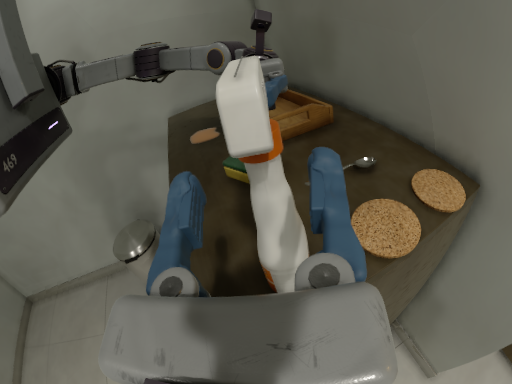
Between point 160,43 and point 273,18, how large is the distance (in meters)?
0.521

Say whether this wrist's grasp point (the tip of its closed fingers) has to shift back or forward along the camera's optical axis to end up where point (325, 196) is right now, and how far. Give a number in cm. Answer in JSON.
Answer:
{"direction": "back", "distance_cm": 3.5}

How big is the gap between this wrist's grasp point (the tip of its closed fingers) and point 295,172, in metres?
0.294

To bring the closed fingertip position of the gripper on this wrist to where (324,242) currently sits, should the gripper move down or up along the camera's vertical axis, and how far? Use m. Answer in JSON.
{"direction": "down", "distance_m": 0.025}

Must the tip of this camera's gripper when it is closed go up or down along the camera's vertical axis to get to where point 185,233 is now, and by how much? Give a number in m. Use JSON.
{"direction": "down", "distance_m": 0.026}

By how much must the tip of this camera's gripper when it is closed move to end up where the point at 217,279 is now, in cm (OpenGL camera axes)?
(-4.7, -11.9, -15.2)

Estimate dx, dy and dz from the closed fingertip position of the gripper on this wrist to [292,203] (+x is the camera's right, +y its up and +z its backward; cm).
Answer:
(3.1, -1.7, -6.2)

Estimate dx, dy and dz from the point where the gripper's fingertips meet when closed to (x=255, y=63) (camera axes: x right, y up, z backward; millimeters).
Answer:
(1, 73, -8)

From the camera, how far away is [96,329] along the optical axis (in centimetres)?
96.6

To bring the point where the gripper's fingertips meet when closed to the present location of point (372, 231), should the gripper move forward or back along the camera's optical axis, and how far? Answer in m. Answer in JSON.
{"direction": "forward", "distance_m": 0.144}

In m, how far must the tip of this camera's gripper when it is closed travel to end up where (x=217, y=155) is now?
0.416

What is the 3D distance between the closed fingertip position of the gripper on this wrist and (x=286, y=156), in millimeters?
342

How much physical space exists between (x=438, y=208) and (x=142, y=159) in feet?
3.603

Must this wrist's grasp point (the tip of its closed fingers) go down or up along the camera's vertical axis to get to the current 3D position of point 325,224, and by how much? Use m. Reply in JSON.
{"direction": "down", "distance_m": 0.020}

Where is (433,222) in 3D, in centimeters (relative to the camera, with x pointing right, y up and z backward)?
(24.6, -4.2, -25.2)

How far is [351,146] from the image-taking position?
0.431m

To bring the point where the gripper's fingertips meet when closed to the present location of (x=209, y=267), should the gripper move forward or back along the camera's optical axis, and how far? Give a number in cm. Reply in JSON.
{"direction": "forward", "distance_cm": 16.9}

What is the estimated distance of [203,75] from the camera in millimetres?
886

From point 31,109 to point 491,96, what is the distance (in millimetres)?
736

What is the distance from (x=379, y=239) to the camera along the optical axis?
0.836 ft
